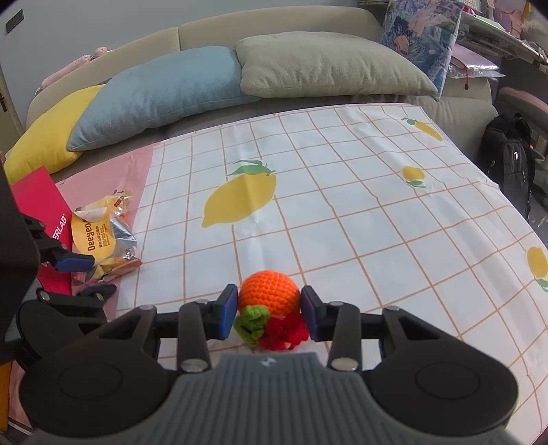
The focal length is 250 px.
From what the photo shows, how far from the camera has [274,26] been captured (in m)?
0.870

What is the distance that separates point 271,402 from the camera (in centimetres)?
4.2

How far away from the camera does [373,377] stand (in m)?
0.049

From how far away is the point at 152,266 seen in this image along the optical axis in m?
0.224

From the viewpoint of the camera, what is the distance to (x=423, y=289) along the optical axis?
6.79 inches

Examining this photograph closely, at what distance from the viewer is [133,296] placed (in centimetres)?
20.3

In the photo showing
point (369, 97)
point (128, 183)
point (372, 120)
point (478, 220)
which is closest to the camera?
point (478, 220)

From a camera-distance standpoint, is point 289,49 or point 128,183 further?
point 289,49

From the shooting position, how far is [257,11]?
84.0 cm

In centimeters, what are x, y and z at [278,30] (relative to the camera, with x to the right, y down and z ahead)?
(3.7, -88.3, 87.8)

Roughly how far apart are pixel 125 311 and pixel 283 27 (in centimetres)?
120.2

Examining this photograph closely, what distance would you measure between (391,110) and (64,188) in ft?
2.133

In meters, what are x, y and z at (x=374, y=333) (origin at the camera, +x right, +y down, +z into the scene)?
(0.038, 0.037, 0.082)

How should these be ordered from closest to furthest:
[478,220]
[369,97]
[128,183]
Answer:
[478,220] → [128,183] → [369,97]

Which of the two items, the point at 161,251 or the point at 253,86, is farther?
the point at 253,86

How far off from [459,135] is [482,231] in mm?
557

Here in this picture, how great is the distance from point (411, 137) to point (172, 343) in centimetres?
41.2

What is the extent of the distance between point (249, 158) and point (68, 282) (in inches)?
10.49

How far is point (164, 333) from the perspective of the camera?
84mm

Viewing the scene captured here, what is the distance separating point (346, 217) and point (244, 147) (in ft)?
0.637

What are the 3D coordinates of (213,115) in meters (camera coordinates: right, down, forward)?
(-0.116, -0.240, 0.488)

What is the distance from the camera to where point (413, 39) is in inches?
19.25

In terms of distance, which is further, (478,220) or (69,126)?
(69,126)
